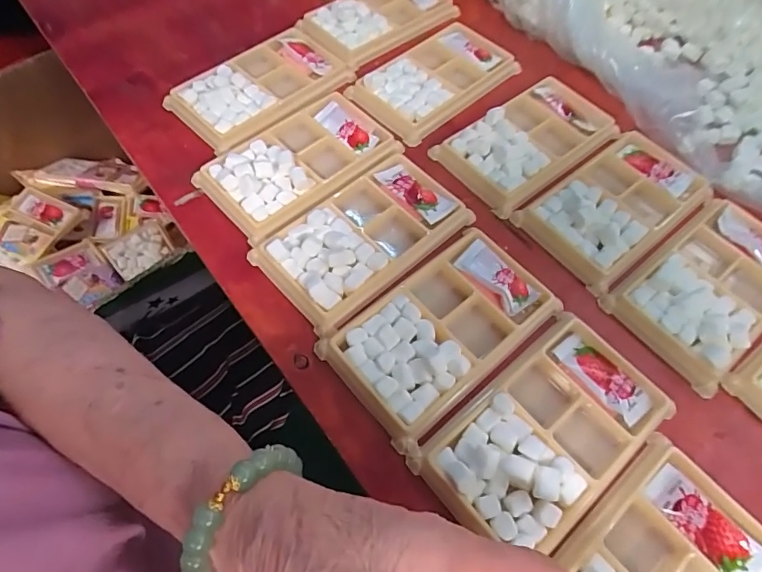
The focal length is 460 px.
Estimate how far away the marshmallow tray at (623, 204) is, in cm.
33.1
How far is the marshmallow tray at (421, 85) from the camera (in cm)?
39.2
